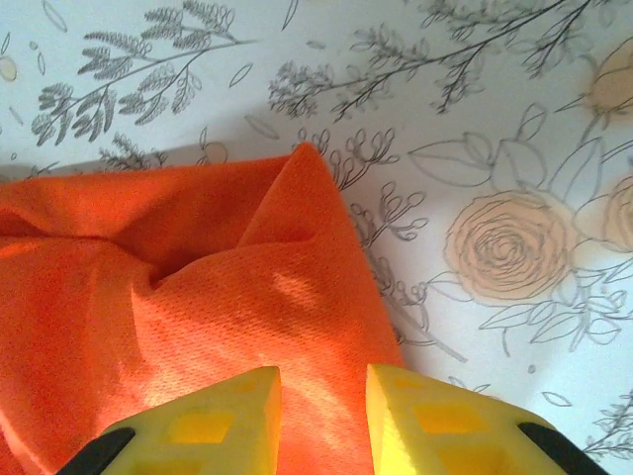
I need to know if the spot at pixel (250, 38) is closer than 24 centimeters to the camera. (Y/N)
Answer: Y
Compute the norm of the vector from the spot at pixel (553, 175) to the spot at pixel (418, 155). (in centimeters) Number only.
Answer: 4.0
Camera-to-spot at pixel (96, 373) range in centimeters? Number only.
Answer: 14.4
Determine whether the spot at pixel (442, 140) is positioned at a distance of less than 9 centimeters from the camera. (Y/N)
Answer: N
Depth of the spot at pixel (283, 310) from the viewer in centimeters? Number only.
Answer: 11.1
